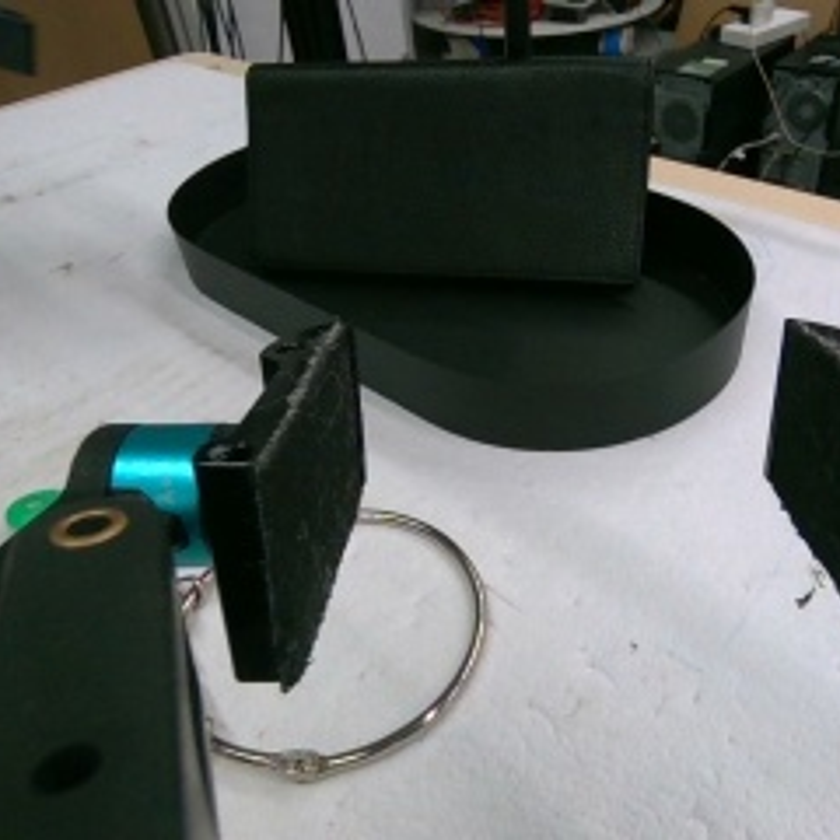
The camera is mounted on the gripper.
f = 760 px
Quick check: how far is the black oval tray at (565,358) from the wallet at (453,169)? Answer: 4.0 in
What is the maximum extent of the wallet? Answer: 7.2 in
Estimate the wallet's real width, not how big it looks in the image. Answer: 3.5 in
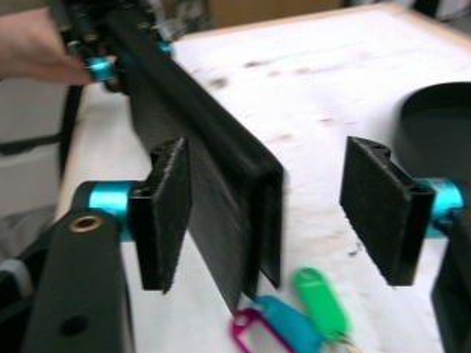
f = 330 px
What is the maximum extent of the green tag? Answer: 1.8 in
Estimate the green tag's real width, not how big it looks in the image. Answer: 0.8 in
